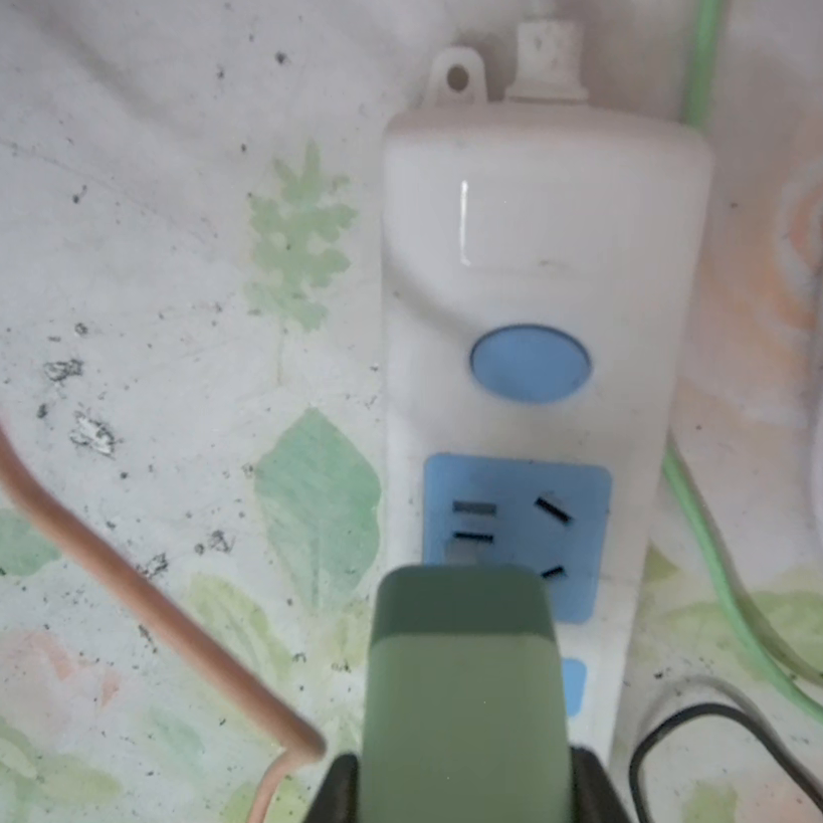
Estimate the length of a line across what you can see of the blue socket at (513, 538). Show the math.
Real span ≈ 3.4 cm
Endpoints: (423, 531), (603, 546)
Apparent span = √((603 − 423)² + (546 − 531)²) = 181 px
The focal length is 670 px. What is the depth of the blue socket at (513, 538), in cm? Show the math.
Distance from the camera = focal length × real span ÷ apparent span = 670 × 3.4 ÷ 181 = 12.6 cm
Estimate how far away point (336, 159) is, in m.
0.130
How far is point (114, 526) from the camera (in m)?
0.170
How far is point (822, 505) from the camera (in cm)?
14.5
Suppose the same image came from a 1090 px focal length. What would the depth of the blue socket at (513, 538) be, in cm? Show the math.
Distance from the camera = focal length × real span ÷ apparent span = 1090 × 3.4 ÷ 181 = 20.5 cm
